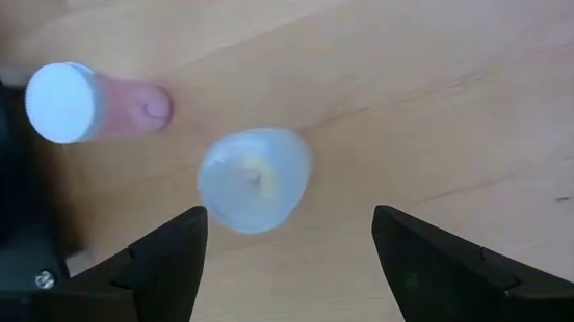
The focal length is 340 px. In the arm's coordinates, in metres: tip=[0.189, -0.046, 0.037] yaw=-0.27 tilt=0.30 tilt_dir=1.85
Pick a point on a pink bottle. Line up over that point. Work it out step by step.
Pink bottle: pixel (85, 105)
Going straight down, the gripper lands at: (295, 193)
Offset right in the image ~ -0.067 m
Offset up in the image ~ 0.039 m
Image right, in the arm's axes = (cos(yaw), sin(yaw)) = (cos(-0.27), sin(-0.27)) = (0.964, -0.267)
Image up, in the arm's axes = (-sin(yaw), cos(yaw)) = (0.267, 0.964)
Move = offset right * image right + offset up * image up = -0.067 * (0.964, -0.267) + 0.039 * (0.267, 0.964) = (-0.054, 0.055) m
Target = tip + move = (0.189, -0.046) + (-0.054, 0.055) = (0.135, 0.009) m
Distance to move = sqrt((-0.054)**2 + 0.055**2) = 0.077 m
Lined up before the move (within 0.02 m)? 0.077 >= 0.02, so no
